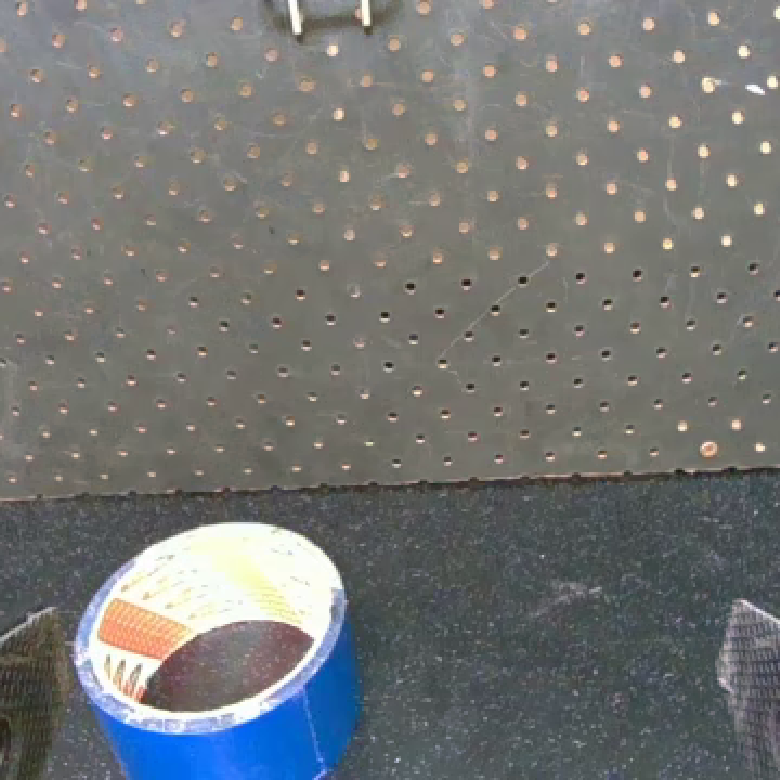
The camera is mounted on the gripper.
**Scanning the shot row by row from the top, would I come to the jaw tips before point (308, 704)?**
Yes.

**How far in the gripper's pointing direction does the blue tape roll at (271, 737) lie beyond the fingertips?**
Around 7.1 cm to go.

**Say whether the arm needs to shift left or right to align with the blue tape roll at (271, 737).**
Hmm, left.

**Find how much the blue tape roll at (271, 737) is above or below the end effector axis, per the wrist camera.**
I'd say 12.6 cm down.

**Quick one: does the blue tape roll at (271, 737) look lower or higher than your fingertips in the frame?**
The blue tape roll at (271, 737) is lower in the frame.

